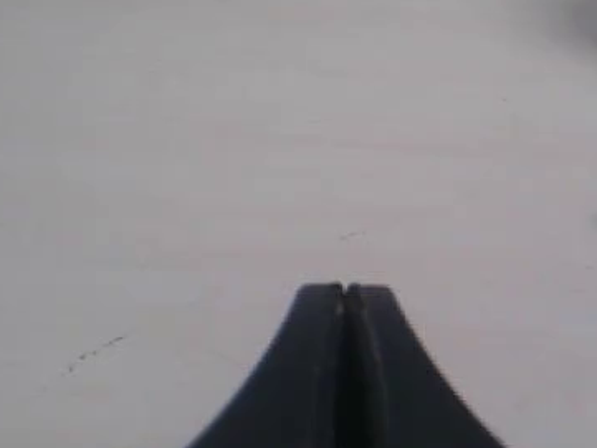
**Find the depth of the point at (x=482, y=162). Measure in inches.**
Approximately 16.7 inches.

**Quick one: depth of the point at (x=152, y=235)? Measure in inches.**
Approximately 15.1 inches.

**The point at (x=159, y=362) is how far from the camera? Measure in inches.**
Approximately 13.0 inches.

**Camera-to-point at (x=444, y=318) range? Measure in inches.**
Approximately 13.6 inches.

